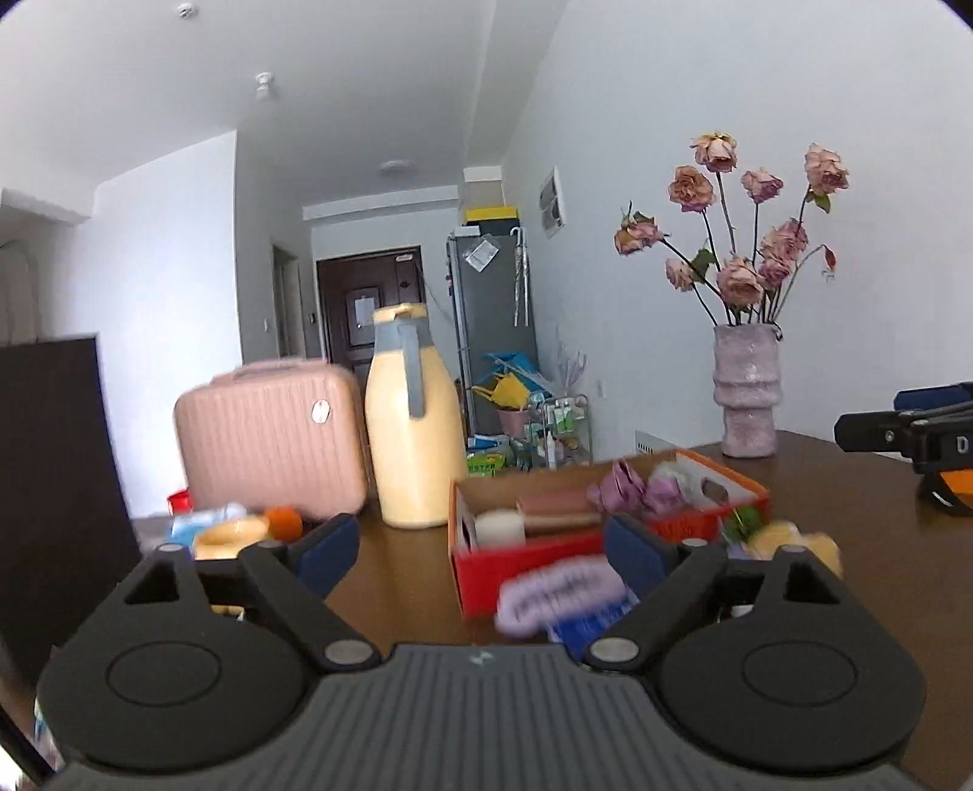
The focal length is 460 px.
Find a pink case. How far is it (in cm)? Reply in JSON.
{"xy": [268, 435], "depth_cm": 62.4}
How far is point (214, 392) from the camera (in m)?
0.602
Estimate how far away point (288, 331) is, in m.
3.990
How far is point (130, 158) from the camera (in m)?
2.170
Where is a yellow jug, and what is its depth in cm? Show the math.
Location: (413, 418)
Edges: (396, 306), (430, 525)
Span in the image = √((430 − 396)² + (525 − 306)²) = 222 px
Real span ≈ 31.1 cm
Depth = focal length × real span ÷ span in the image = 460 × 31.1 ÷ 222 = 64.4 cm
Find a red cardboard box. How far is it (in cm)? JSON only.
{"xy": [481, 572], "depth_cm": 39.0}
